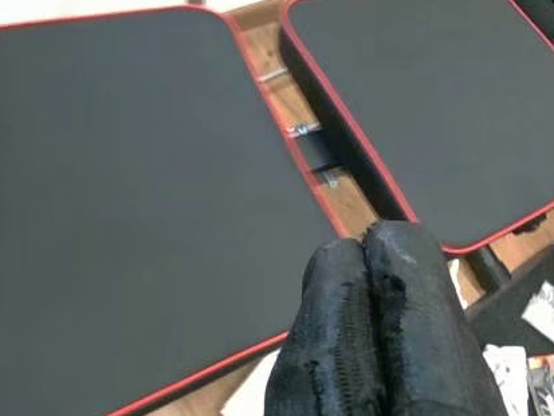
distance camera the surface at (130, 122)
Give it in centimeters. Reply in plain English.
From the lens, the surface at (130, 122) is about 37.6 cm away.
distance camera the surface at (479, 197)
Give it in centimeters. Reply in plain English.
From the lens, the surface at (479, 197) is about 43.3 cm away.
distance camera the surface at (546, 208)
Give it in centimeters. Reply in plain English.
From the lens, the surface at (546, 208) is about 44.1 cm away.
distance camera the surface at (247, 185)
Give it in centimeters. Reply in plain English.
From the lens, the surface at (247, 185) is about 37.0 cm away.
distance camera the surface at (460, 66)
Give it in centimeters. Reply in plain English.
From the lens, the surface at (460, 66) is about 50.1 cm away.
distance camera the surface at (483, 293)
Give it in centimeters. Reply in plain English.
From the lens, the surface at (483, 293) is about 84.7 cm away.
